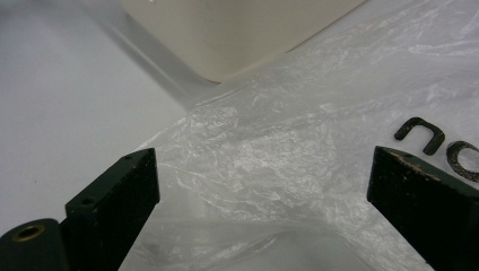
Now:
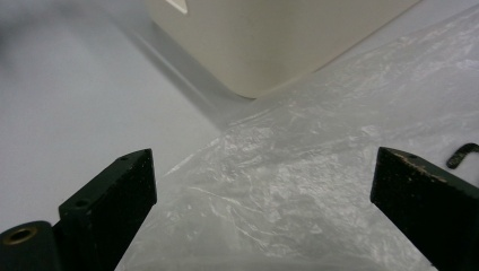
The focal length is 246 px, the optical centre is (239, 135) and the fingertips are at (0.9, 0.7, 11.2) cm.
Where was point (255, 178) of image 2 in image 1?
[220, 154]
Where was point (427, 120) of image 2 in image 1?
[378, 97]
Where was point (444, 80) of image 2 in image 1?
[397, 63]
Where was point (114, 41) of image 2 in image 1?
[88, 31]
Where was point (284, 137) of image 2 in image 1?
[247, 115]
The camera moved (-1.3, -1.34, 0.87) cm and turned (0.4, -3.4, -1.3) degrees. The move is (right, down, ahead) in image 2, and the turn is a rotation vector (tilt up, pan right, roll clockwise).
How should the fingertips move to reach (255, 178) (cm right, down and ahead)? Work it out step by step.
Same point in image 1: (220, 154)
Lens distortion: small
Without the rotation = (220, 154) rotated by (-0.4, 3.4, 1.3) degrees = (234, 155)
Parallax in y = 155 - 178 = -23 px
Pixels from centre = 155 - 135 = 20 px
Depth = (focal length · move down - pixels from centre · move ahead) / parallax = (246 · (-1.34) - 20 · 0.87) / (-23) = (-329.64 - 17.4) / (-23) = -347.04 / (-23) = 15.1 cm
Right of the camera = (x - centre x) · depth / focal length = (255 - 239) · 15.1 / 246 = 1.0 cm
Down from the camera = (y - centre y) · depth / focal length = (178 - 135) · 15.1 / 246 = 2.6 cm
From the fingertips = (right, down, depth) - fingertips = (1.0, 2.6, 15.1) - (0.9, 0.7, 11.2) = (0.1, 1.9, 3.9) cm
Between the fingers? no
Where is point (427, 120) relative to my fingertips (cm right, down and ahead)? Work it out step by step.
Same point in image 1: (378, 97)
Lens distortion: small
Without the rotation = (378, 97) rotated by (-0.4, 3.4, 1.3) degrees = (399, 101)
Parallax in x = 399 - 427 = -28 px
Pixels from centre = 399 - 239 = 160 px
Depth = (focal length · move right - pixels from centre · move ahead) / parallax = (246 · (-1.3) - 160 · 0.87) / (-28) = (-319.8 - 139.2) / (-28) = -459 / (-28) = 16.4 cm
Right of the camera ≈ 12.7 cm
Down from the camera ≈ -1.0 cm
From the fingertips = (right, down, depth) - fingertips = (12.7, -1.0, 16.4) - (0.9, 0.7, 11.2) = (11.8, -1.7, 5.2) cm
Between the fingers? no
